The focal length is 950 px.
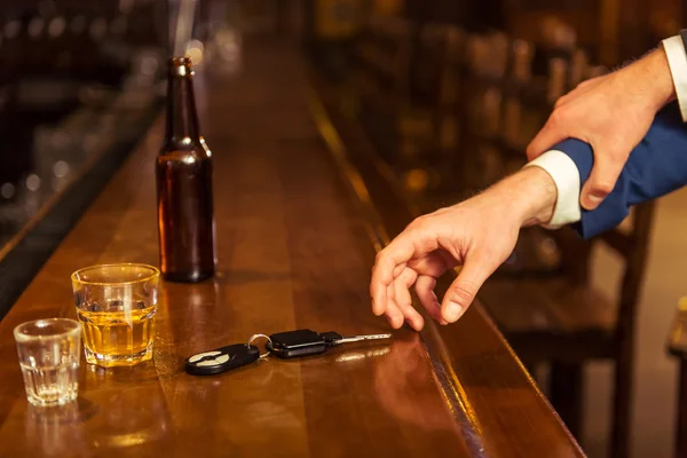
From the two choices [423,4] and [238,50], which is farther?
[423,4]

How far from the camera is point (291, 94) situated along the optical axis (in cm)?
439

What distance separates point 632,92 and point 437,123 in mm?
3675

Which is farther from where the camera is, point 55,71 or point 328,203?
point 55,71

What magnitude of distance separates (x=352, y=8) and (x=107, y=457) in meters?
12.9

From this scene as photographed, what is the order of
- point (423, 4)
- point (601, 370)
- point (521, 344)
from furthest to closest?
point (423, 4), point (601, 370), point (521, 344)

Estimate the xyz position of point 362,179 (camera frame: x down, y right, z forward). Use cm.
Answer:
(-12, 4, 220)

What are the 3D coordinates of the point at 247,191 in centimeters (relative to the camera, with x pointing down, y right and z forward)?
(-8, -21, 205)

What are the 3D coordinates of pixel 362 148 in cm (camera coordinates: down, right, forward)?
(-23, 5, 271)

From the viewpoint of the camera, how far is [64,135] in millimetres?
3404

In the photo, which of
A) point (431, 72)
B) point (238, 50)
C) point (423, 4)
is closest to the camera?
point (431, 72)

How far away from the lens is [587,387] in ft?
11.9

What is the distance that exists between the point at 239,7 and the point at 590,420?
10.8 meters

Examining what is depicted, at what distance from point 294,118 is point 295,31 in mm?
10306

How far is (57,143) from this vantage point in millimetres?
3295

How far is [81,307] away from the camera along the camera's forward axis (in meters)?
1.06

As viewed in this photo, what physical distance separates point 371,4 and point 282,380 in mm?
12765

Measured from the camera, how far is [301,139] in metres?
2.90

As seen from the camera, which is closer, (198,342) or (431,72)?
(198,342)

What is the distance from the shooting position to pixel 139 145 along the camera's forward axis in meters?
2.61

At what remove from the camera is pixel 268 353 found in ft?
3.47

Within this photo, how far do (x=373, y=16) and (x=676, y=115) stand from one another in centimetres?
914

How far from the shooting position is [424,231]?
1170 millimetres
